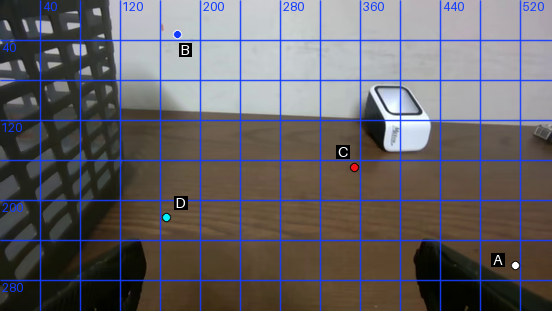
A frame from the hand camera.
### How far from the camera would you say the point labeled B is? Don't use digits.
five hundred twenty-six millimetres

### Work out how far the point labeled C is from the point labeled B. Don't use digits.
four hundred seven millimetres

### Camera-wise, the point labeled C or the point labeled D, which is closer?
the point labeled D

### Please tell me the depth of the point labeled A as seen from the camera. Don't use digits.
three hundred five millimetres

